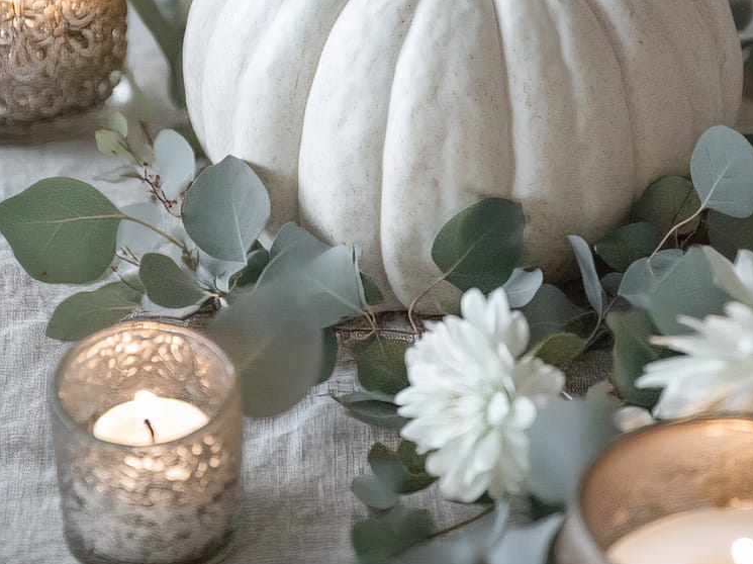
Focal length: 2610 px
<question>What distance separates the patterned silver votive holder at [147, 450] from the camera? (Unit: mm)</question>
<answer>748 mm.</answer>
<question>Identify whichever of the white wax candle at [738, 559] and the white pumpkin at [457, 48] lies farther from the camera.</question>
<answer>The white pumpkin.</answer>
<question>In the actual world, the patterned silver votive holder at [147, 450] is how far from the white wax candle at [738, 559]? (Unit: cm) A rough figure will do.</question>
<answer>17 cm.</answer>
